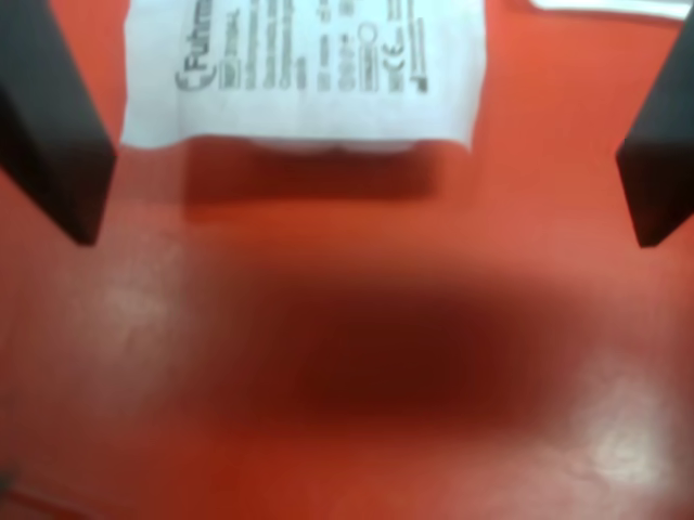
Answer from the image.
The spot at pixel x=478, y=302 lies at roughly 16 cm from the camera.
Of the spot at pixel x=136, y=131 and the spot at pixel x=40, y=184, the one nearer the lens is the spot at pixel x=40, y=184.
The Euclidean distance from the spot at pixel x=396, y=399 to the spot at pixel x=501, y=248 measures 5 cm.
